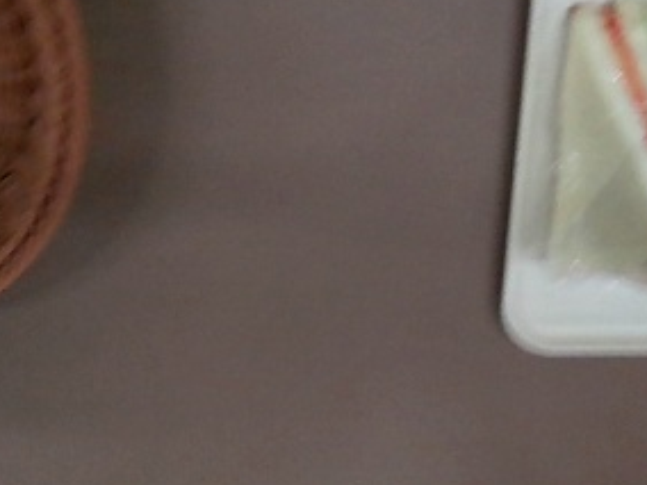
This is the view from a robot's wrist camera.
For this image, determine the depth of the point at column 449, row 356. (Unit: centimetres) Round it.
55 centimetres, roughly.
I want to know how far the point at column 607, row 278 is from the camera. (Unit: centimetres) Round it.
Maybe 53 centimetres.
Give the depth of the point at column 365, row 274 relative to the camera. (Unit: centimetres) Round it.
Close to 52 centimetres.
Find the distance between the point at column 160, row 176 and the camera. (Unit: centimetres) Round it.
It's 49 centimetres away.
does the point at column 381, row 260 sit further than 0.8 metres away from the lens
No
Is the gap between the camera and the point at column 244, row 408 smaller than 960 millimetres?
Yes
